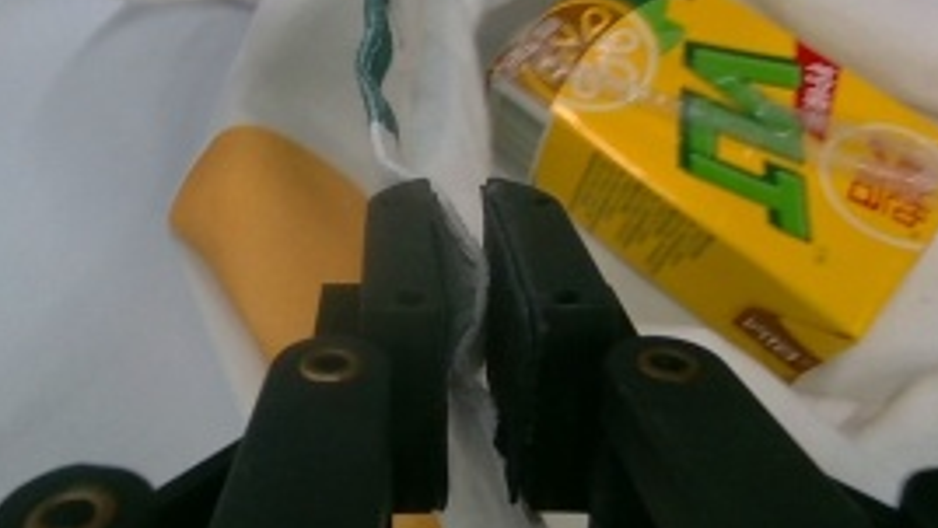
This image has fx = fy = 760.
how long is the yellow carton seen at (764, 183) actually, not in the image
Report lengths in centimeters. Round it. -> Judging from the image, the yellow carton seen at (764, 183) is about 10 cm long.
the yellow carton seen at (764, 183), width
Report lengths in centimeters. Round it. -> From the image, the width of the yellow carton seen at (764, 183) is estimated at 7 cm.
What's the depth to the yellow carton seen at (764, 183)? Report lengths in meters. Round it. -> Relative to the camera, the yellow carton seen at (764, 183) sits at a depth of 0.18 m.
